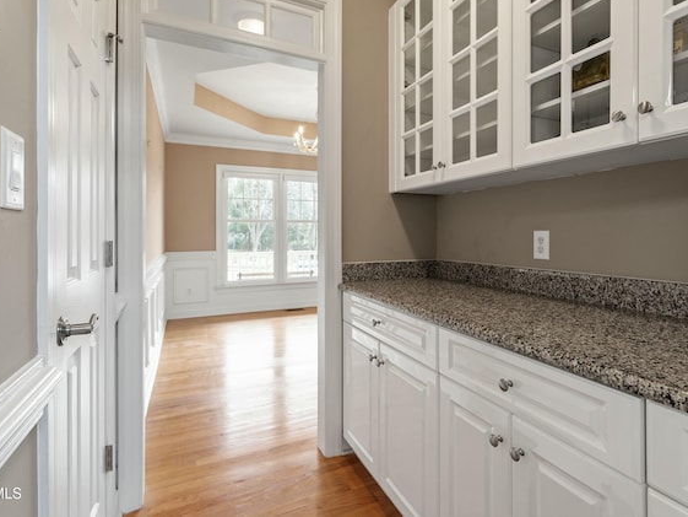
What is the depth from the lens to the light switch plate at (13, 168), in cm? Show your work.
Edge pixels: (12, 131), (12, 209)
Real size across the view ≈ 12.8 cm
Size in pixels = 209 - 131 = 78 px
Focal length ≈ 390 px
Distance from the camera = focal length · real size / size in pixels = 390 · 12.8 / 78 = 64.0 cm
